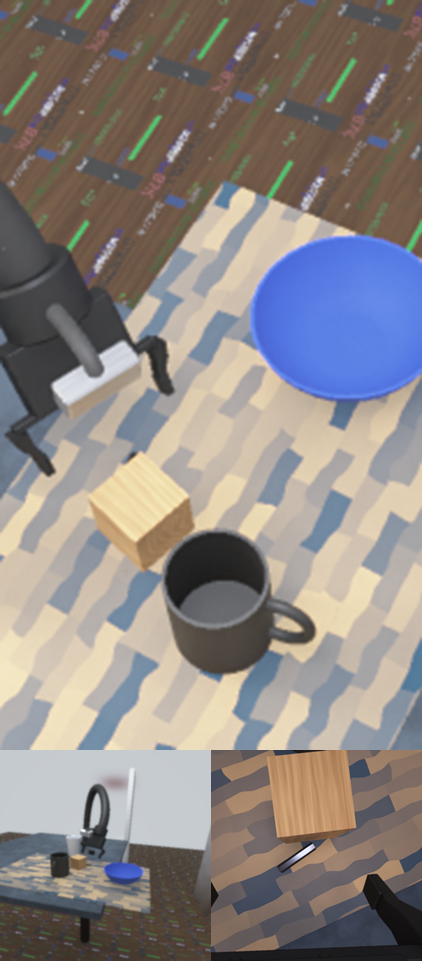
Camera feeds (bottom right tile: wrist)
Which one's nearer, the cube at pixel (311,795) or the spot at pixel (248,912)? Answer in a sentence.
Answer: In the depth comparison of the cube at pixel (311,795) and the spot at pixel (248,912), the closer one is the cube at pixel (311,795).
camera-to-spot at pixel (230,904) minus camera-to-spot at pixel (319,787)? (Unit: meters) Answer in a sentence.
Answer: Compared with the spot at pixel (319,787), the spot at pixel (230,904) is farther from the lens by 0.046 m.
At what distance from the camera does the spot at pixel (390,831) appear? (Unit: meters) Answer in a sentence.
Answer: The estimated depth of the spot at pixel (390,831) from the camera is 0.160 m.
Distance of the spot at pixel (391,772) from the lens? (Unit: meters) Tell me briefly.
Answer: The depth of the spot at pixel (391,772) is 0.159 m.
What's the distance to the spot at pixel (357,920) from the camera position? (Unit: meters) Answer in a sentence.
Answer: Seen from the camera, the spot at pixel (357,920) lies at a depth of 0.159 m.
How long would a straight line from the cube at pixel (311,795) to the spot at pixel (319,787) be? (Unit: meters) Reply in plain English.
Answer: Straight-line distance, the cube at pixel (311,795) to the spot at pixel (319,787): 0.008 m.
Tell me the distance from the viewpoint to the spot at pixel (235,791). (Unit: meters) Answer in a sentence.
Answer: The spot at pixel (235,791) is at a depth of 0.139 m.
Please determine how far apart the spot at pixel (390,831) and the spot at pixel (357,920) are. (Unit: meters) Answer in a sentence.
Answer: Between the spot at pixel (390,831) and the spot at pixel (357,920), the distance is 0.108 m.
